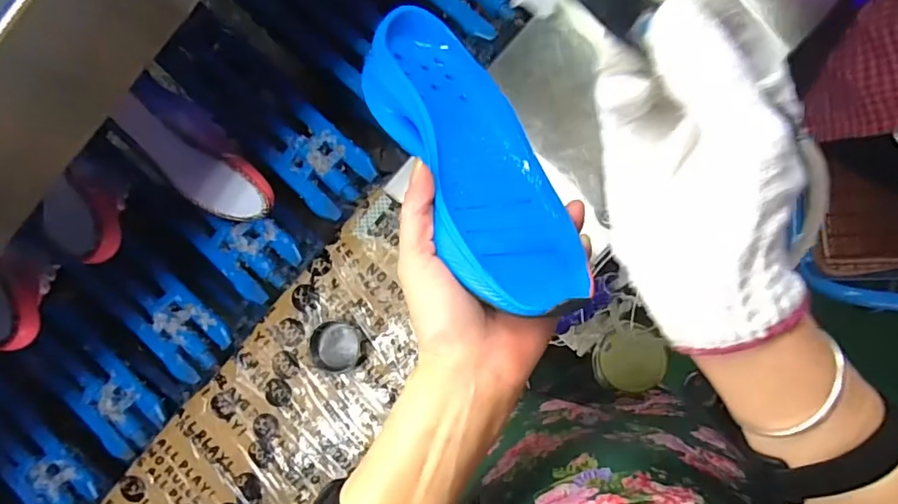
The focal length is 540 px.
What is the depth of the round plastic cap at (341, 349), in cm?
61.4
